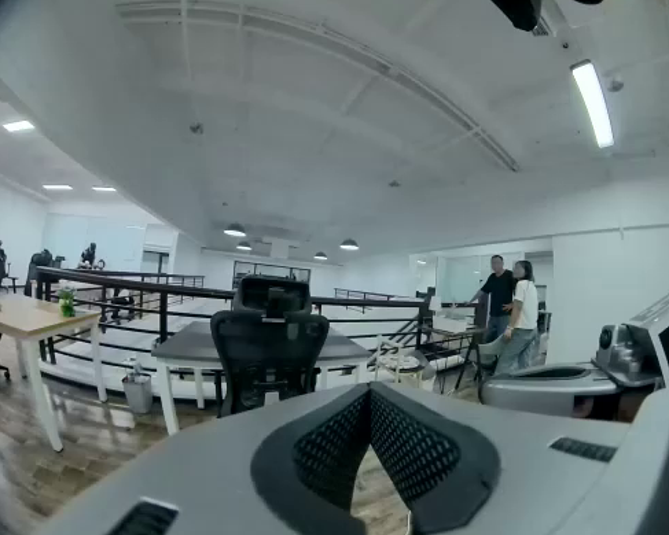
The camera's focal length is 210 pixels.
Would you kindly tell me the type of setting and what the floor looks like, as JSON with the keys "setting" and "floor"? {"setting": "indoor office or workspace", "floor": "brown, wood-look"}
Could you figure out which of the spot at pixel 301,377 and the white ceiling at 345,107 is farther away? white ceiling at 345,107
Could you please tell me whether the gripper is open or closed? It can't be told clearly
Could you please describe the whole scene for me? This is a wide-angle view of a bright indoor office space with white walls, desks, a black mesh office chair and dark railings. Two people stand together on the right, and grey and black equipment fills the foreground. Lamps hang from the ceiling in the background.
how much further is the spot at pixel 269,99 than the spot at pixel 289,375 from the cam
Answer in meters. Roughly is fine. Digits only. 1.4
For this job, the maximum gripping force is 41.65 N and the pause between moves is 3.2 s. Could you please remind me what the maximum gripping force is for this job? 41.65 N
